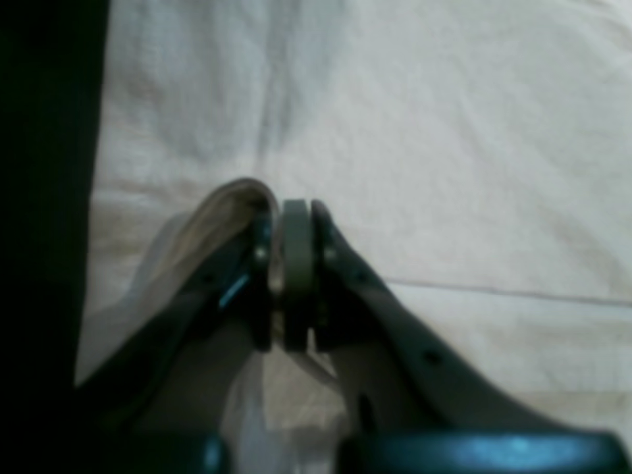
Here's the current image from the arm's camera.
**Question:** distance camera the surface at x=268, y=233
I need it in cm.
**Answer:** 10.1cm.

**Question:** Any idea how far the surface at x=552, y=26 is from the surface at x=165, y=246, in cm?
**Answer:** 23.1cm.

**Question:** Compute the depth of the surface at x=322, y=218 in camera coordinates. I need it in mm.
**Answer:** 106mm.

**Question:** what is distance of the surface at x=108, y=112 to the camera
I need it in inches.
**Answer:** 5.0in.

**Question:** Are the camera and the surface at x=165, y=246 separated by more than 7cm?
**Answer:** Yes.

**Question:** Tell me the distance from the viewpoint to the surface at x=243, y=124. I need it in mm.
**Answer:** 142mm.

